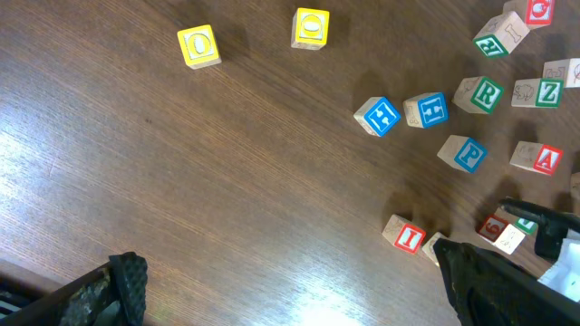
Project the fingertip-to-yellow cube at pixel (x=198, y=44) vector onto the approach axis: how long is it?
=> That'd be 21.2 cm.
What's the sideways correction so the jaws line up with the yellow cube at pixel (x=198, y=44)?
=> Estimate: 8.2 cm to the left.
To aim straight at the yellow cube at pixel (x=198, y=44), how far up or down in the gripper frame should the gripper travel?
=> Roughly 5.2 cm up.
